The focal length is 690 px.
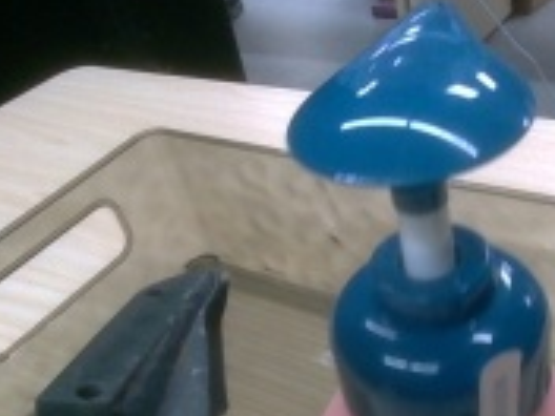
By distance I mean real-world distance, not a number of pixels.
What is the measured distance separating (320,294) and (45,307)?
14.9cm

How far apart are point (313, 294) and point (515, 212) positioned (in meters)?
0.120

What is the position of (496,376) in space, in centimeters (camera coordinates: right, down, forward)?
(3.3, 2.6, 9.9)

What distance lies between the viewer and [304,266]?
1.086 feet

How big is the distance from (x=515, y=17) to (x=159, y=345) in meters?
2.401

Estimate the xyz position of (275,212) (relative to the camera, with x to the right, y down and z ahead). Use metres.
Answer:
(0.000, 0.003, 0.320)

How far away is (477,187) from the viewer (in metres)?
0.244

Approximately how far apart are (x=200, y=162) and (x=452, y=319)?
0.773 feet

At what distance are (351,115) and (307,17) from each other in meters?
2.706

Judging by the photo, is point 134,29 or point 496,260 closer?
point 496,260

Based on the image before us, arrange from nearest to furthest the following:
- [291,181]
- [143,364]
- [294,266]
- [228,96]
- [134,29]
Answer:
1. [143,364]
2. [291,181]
3. [294,266]
4. [228,96]
5. [134,29]

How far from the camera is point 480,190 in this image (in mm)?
242

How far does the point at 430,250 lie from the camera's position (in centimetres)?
10.2

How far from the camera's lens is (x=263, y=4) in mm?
2921

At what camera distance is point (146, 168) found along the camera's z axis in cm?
33.5

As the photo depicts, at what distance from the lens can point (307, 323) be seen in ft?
1.024

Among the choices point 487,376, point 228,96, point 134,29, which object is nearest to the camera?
point 487,376

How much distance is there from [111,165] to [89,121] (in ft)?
0.853

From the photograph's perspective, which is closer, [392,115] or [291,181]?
[392,115]

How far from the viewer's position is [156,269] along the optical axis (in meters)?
0.351

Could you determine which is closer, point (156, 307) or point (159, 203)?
point (156, 307)

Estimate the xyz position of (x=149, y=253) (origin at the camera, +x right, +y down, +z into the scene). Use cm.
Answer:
(-6.1, 2.3, 34.7)

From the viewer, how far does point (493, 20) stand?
2.073m
